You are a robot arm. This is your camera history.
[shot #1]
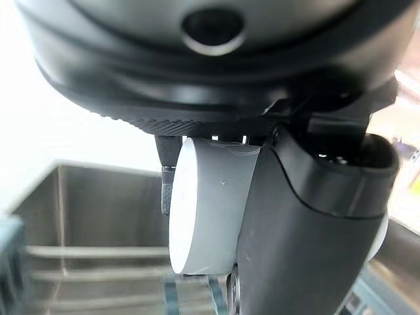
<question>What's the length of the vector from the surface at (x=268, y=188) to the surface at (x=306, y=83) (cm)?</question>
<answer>3.7 centimetres</answer>
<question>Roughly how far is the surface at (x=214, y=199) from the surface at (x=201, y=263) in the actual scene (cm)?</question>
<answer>3.1 centimetres</answer>
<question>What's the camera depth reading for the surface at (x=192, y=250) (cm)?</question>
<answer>8.7 centimetres</answer>
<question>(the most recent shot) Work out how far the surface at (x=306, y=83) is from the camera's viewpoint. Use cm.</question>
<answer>5.4 centimetres</answer>
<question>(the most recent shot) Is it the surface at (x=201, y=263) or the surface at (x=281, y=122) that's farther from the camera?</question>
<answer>The surface at (x=201, y=263)</answer>
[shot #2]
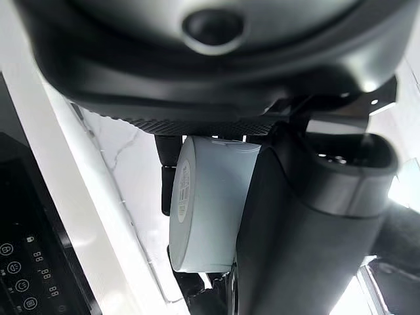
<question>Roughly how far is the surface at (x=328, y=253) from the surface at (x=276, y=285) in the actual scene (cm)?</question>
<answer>2.1 centimetres</answer>
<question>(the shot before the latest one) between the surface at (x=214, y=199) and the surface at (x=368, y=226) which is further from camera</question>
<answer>The surface at (x=214, y=199)</answer>
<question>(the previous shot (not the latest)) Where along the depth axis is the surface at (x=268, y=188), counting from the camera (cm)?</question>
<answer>7.3 centimetres</answer>
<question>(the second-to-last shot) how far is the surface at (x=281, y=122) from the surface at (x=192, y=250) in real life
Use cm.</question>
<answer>6.5 centimetres</answer>
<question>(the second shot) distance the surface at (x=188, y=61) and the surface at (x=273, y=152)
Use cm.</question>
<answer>3.9 centimetres</answer>
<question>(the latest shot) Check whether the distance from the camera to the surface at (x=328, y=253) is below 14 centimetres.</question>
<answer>Yes</answer>
